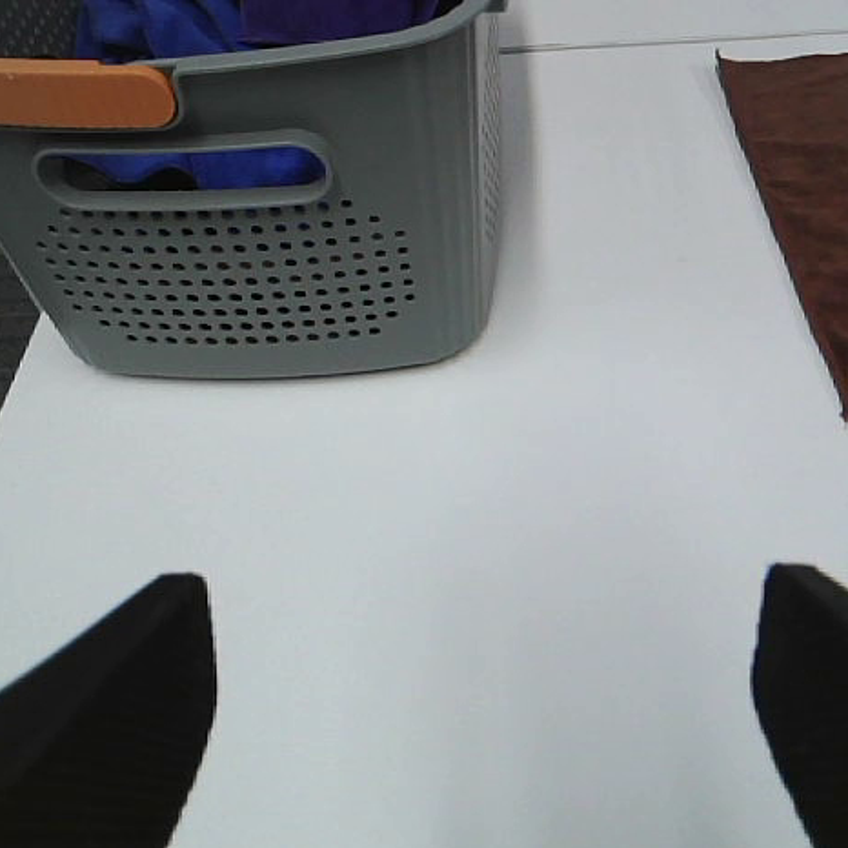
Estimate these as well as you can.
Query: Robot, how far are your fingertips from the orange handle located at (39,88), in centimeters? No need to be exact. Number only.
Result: 31
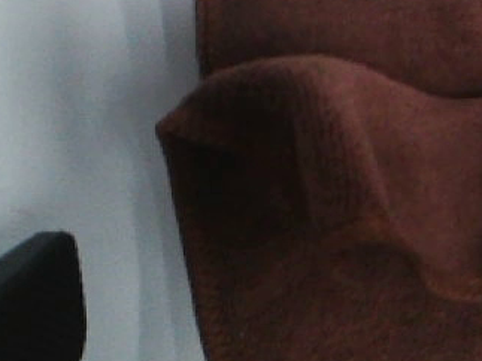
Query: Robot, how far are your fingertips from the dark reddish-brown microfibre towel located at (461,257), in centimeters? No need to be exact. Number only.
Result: 7
